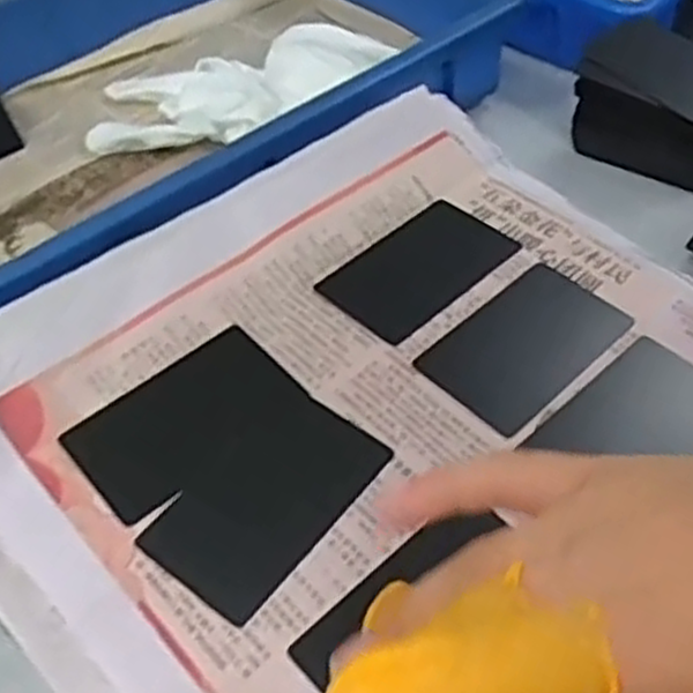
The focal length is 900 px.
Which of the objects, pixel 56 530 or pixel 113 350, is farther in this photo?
pixel 113 350

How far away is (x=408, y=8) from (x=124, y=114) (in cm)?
19.1

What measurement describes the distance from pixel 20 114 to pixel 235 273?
25.0cm

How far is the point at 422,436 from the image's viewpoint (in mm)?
349

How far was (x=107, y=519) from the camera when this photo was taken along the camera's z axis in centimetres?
33.8

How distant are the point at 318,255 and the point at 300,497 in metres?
0.111

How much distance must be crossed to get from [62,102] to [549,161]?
0.304 meters

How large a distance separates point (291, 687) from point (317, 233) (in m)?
0.202

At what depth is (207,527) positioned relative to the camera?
418 mm

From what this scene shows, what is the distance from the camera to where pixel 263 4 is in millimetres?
639

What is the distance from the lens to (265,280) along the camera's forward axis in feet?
1.322

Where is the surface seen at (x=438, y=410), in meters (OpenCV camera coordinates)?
(0.037, 0.025, 0.356)

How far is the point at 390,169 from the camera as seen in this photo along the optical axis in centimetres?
43.6

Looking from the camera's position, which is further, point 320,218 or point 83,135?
point 83,135

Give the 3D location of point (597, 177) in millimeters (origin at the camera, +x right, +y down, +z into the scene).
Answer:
(142, -96, 495)

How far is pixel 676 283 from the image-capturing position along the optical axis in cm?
39.0

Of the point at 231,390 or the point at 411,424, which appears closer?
the point at 411,424

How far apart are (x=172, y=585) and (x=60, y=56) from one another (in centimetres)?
43.5

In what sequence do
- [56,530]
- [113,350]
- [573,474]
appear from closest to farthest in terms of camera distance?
[573,474] → [56,530] → [113,350]

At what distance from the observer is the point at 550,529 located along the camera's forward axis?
0.215 metres

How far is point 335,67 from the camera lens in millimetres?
516

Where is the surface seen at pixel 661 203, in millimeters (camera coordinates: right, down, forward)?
(172, -78, 478)

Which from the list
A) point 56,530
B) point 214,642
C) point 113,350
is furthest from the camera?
point 113,350
